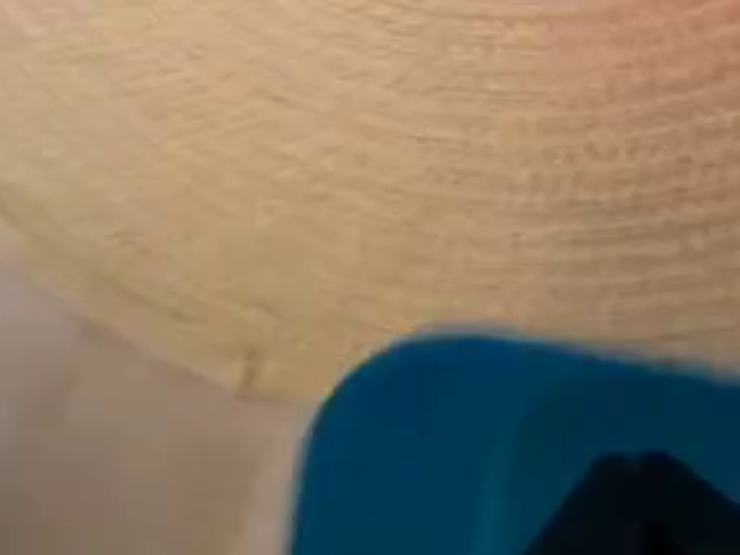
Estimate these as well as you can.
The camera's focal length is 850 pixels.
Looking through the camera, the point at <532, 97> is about 156 mm away.
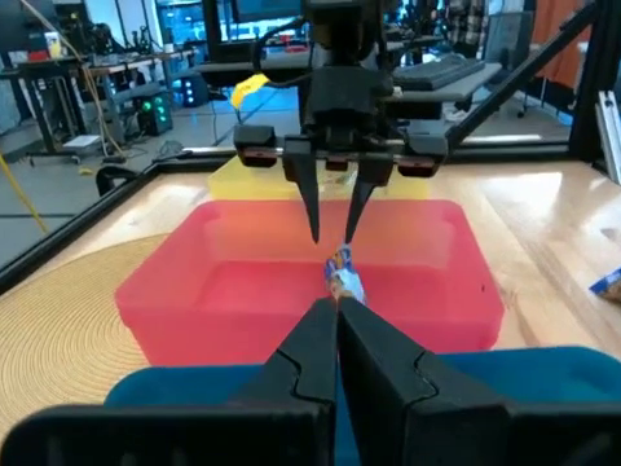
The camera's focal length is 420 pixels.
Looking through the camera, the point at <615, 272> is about 369 mm away.
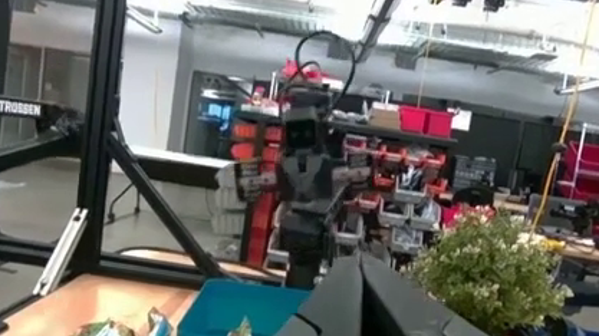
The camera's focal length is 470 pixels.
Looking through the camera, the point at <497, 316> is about 527 mm away.
